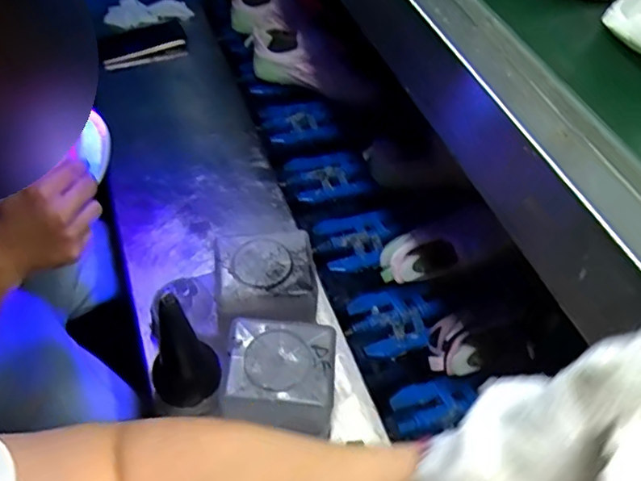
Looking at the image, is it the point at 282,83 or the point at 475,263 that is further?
the point at 282,83

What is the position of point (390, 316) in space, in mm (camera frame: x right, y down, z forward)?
(93, 102, 746)

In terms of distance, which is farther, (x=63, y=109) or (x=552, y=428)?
(x=63, y=109)

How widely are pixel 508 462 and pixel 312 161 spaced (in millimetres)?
750

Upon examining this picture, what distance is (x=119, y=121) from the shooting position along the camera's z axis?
1.101 metres

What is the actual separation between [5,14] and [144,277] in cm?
35.3

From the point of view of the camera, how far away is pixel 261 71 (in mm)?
996

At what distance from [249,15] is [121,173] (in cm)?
40.4

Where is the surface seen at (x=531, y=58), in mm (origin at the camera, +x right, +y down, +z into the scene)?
(163, -140, 431)

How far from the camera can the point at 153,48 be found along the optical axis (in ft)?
3.294

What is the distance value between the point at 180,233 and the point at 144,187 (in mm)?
119

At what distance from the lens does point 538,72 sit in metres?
0.421

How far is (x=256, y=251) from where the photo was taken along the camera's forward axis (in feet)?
2.093

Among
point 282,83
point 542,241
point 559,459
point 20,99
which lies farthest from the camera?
point 282,83

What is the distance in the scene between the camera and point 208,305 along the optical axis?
26.69 inches

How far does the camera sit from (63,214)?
0.544 m

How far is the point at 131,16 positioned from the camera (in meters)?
1.050

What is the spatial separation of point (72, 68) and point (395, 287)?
49.9 cm

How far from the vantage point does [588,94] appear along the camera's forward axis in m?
0.412

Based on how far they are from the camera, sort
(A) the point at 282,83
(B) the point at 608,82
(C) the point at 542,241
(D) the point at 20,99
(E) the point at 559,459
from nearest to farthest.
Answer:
1. (E) the point at 559,459
2. (C) the point at 542,241
3. (B) the point at 608,82
4. (D) the point at 20,99
5. (A) the point at 282,83

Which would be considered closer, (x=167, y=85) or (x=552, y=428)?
(x=552, y=428)

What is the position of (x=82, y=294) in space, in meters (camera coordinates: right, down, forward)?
(-0.424, 0.096, 0.997)

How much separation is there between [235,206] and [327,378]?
13.84 inches
